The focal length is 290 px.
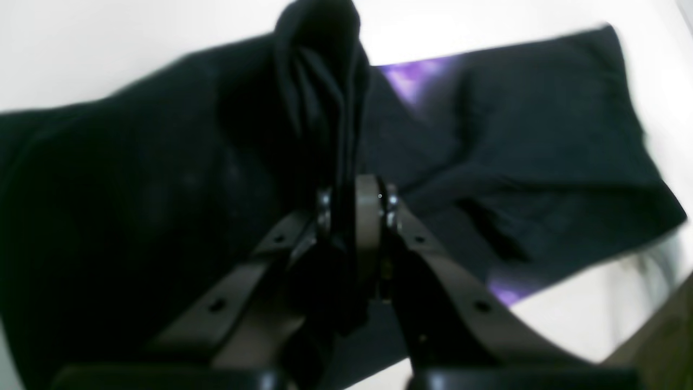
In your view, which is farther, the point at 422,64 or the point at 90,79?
the point at 422,64

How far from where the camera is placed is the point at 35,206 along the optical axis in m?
0.120

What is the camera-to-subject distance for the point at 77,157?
0.125m

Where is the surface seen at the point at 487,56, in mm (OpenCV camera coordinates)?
(104, -108, 224)

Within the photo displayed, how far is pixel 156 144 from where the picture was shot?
5.31 inches

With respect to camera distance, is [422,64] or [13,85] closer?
[13,85]

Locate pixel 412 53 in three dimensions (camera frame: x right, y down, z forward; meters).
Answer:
(0.043, -0.102, 0.208)

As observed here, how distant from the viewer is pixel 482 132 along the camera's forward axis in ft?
0.678

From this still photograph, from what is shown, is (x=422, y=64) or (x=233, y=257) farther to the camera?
(x=422, y=64)

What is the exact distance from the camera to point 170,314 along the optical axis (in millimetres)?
134

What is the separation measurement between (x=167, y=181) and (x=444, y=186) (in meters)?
0.153

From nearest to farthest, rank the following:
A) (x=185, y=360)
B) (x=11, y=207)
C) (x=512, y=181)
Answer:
(x=185, y=360) < (x=11, y=207) < (x=512, y=181)

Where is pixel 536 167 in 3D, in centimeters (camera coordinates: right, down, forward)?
(13.2, -2.2, 20.9)

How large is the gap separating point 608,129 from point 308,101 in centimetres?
27.0

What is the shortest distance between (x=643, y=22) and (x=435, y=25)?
0.293 metres

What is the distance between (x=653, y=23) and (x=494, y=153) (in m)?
0.325

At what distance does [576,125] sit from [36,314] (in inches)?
13.78

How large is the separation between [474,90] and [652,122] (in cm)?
23.7

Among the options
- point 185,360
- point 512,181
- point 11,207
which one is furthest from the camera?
point 512,181

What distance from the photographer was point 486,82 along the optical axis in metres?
0.219

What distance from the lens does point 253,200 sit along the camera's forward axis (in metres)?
0.147

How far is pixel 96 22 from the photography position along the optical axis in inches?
5.93

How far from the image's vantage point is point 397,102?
0.197 metres
